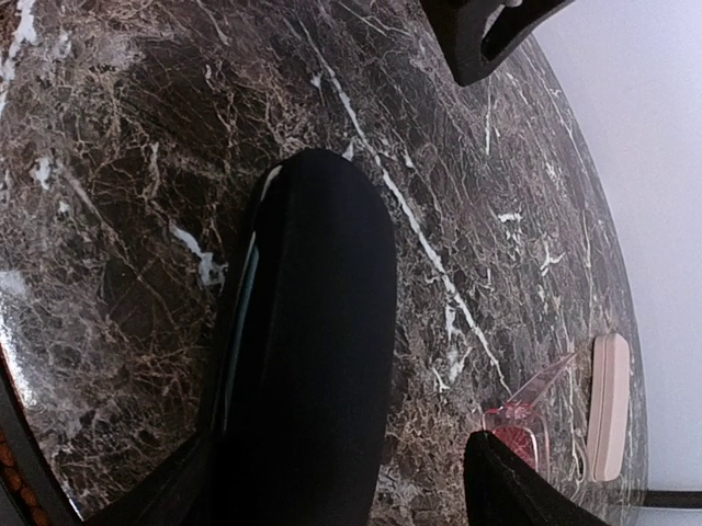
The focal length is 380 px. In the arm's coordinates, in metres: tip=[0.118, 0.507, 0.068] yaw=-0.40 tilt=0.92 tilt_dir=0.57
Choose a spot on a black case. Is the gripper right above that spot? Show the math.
Black case: at (313, 329)
Where the gripper would land: (312, 445)
Error right in the image ≈ 0.000 m
Error up in the image ≈ 0.036 m
Image right, in the arm's axes = (cos(yaw), sin(yaw)) = (cos(-0.40), sin(-0.40)) = (0.921, -0.389)
Image up, in the arm's axes = (-sin(yaw), cos(yaw)) = (0.389, 0.921)
Move = error right × image right + error up × image up = 0.000 × (0.921, -0.389) + 0.036 × (0.389, 0.921) = (0.014, 0.033) m
New position = tip + move = (0.118, 0.507) + (0.014, 0.033) = (0.132, 0.540) m
Distance to move = √(0.014² + 0.033²) = 0.036 m
Lined up (within 0.02 m)? 0.036 ≥ 0.02, so no
